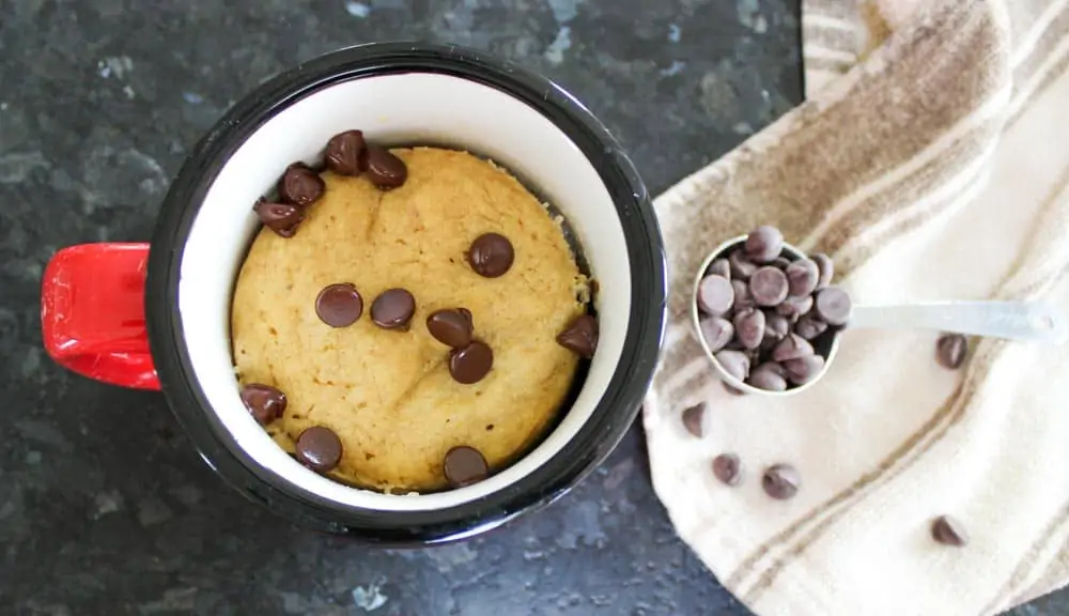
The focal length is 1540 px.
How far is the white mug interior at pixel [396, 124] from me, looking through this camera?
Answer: roughly 14.5 inches
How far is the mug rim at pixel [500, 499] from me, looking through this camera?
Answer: roughly 13.0 inches
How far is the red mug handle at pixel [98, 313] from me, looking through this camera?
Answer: roughly 13.6 inches
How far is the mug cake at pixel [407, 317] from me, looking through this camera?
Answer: roughly 13.8 inches
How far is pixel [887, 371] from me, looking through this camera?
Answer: roughly 17.5 inches
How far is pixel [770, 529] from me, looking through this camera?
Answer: roughly 17.1 inches
